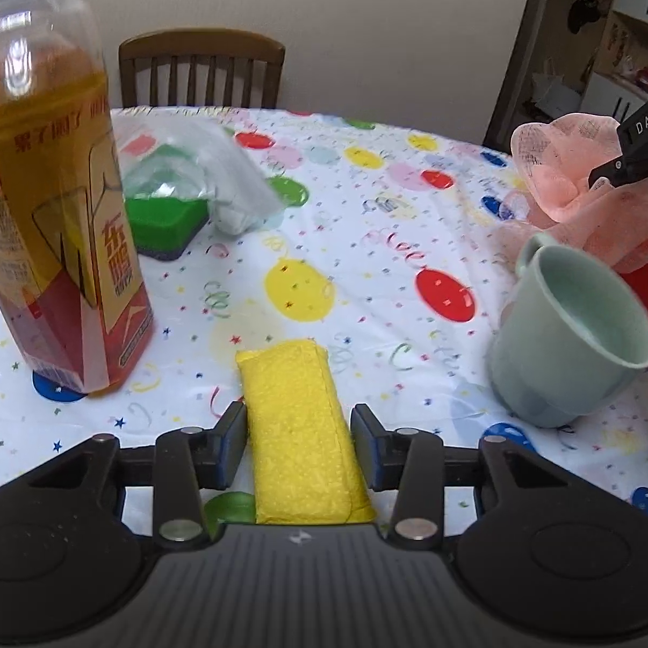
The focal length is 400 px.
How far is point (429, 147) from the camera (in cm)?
44.9
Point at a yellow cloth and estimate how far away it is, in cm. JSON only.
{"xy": [304, 460], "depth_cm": 13.1}
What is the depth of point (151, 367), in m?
0.195
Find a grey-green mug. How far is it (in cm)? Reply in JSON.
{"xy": [576, 334], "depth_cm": 14.6}
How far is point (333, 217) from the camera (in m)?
0.309
